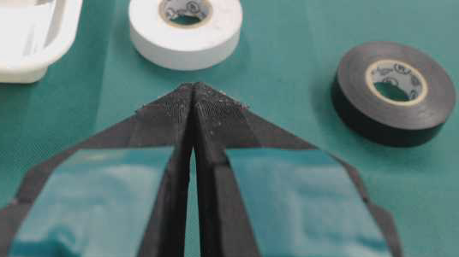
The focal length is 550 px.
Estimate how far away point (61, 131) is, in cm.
29.1
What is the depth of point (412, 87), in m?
0.30
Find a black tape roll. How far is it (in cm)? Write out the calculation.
Pixel: (393, 120)
Edge pixels: (338, 67), (445, 120)
Span in pixels = √((445 - 338)² + (120 - 67)²) = 119 px
Physical span ≈ 6.1 cm
Distance from the camera = focal length × physical span / span in pixels = 550 × 6.1 / 119 = 28.2 cm
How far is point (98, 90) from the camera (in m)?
0.31
